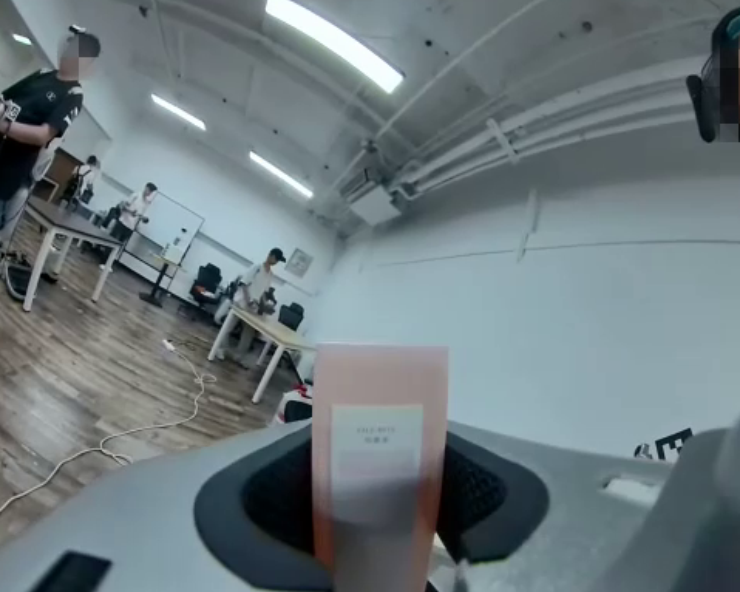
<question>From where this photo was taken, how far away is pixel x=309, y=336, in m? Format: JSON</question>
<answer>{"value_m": 4.38}</answer>
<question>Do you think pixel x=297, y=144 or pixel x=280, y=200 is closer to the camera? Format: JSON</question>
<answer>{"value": "pixel x=297, y=144"}</answer>
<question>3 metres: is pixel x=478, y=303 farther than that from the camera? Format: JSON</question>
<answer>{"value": false}</answer>
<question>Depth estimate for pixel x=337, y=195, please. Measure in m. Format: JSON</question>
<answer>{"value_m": 4.25}</answer>
